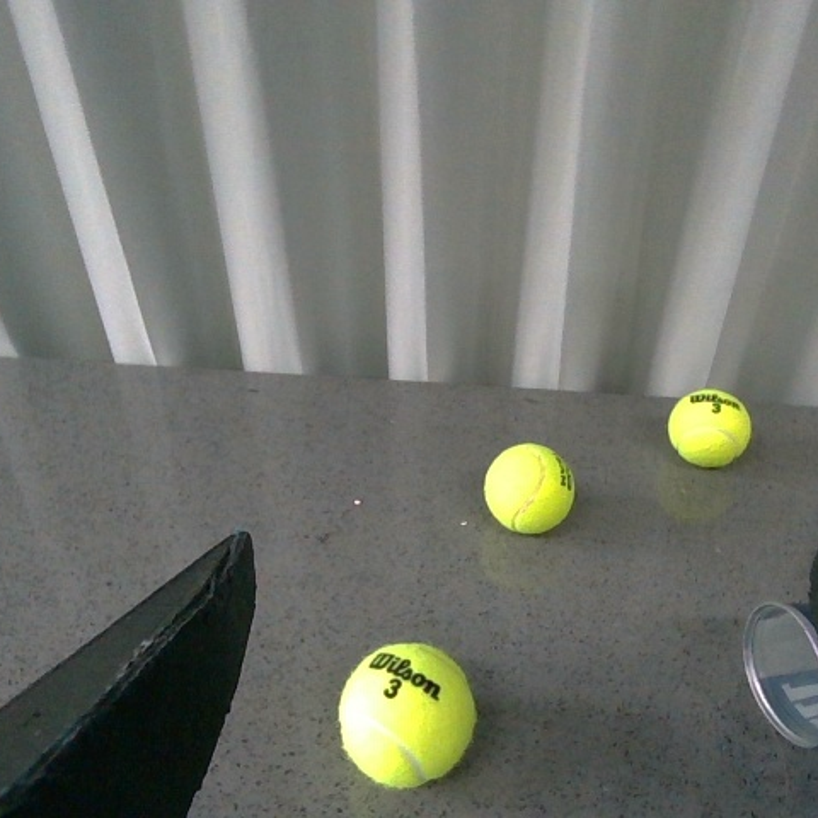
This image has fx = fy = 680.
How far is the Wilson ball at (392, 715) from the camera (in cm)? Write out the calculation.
True size ≈ 6.9 cm
Edge pixels: (338, 715), (478, 715)
Apparent size = 478 − 338 = 140 px
Distance from the camera = focal length × true size / apparent size = 680 × 6.9 / 140 = 33.5 cm
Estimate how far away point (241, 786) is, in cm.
33.9
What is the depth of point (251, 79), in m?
0.563
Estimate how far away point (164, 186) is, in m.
0.646
